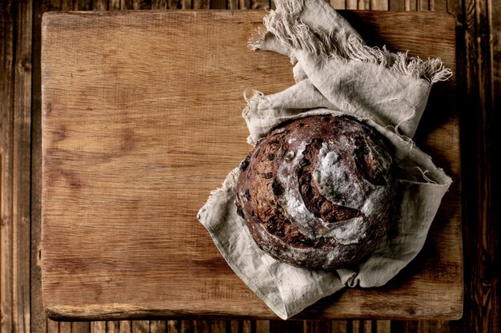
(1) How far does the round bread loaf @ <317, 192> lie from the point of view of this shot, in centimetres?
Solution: Somewhere near 85.5 cm.
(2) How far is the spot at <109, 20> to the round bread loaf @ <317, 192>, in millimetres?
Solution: approx 396 mm
